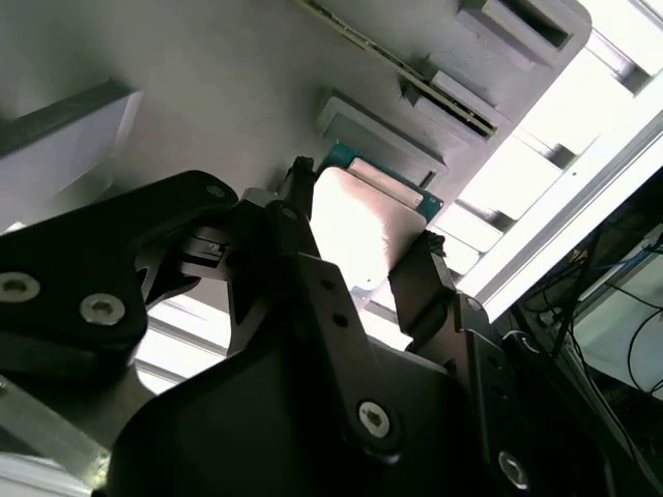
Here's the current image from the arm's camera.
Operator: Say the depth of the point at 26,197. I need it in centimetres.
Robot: About 12.4 centimetres.
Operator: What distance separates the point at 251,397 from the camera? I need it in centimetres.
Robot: It's about 6.6 centimetres away.
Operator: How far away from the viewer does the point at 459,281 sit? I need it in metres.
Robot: Its depth is about 0.227 metres.
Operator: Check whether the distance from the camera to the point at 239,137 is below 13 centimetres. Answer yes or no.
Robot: No
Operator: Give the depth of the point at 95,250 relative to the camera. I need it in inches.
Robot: About 2.9 inches from the camera.
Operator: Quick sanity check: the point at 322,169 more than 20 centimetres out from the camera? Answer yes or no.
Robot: No
